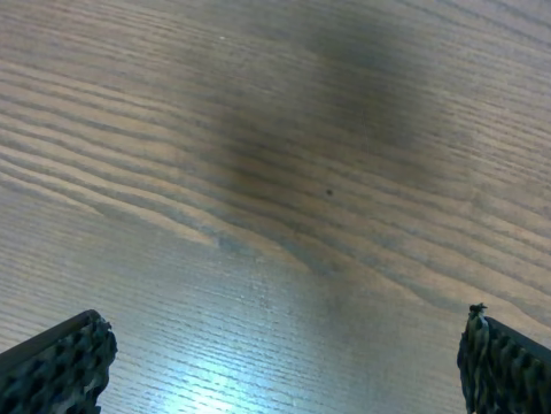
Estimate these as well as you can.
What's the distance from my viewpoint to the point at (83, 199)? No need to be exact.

Looks like 24 centimeters.

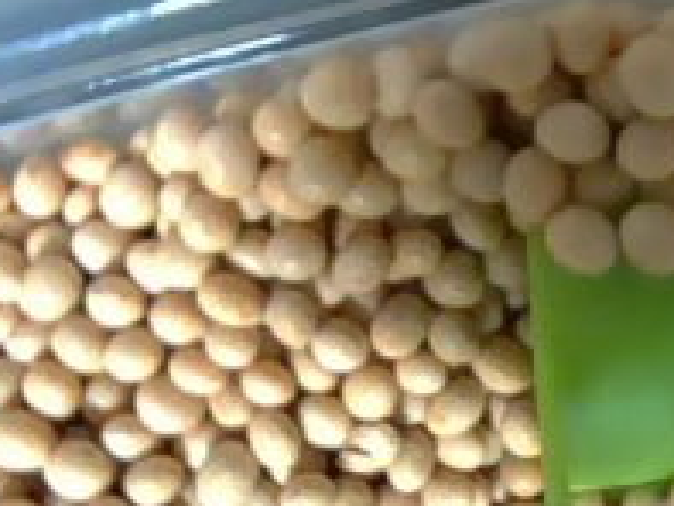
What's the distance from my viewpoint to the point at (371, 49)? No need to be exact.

Looks like 11 centimeters.

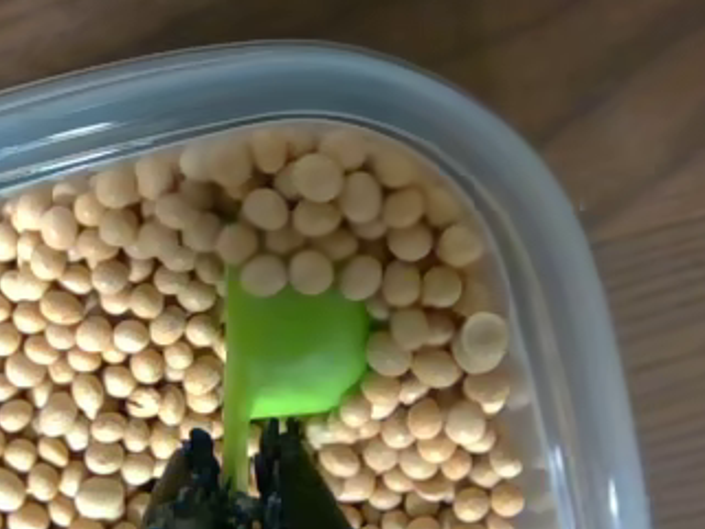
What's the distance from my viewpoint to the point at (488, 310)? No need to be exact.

Looks like 11 centimeters.

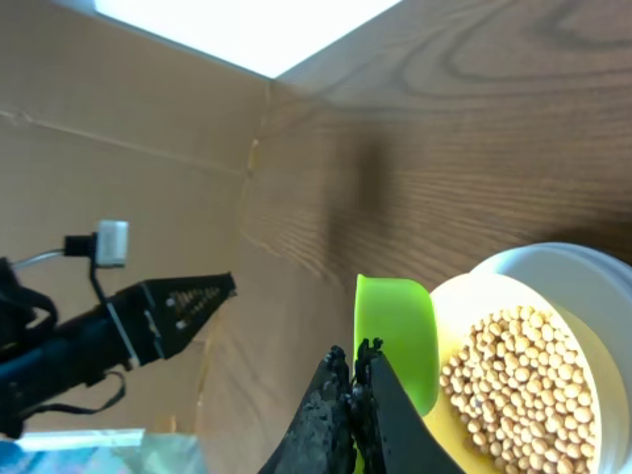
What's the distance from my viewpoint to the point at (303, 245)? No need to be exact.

Looks like 62 centimeters.

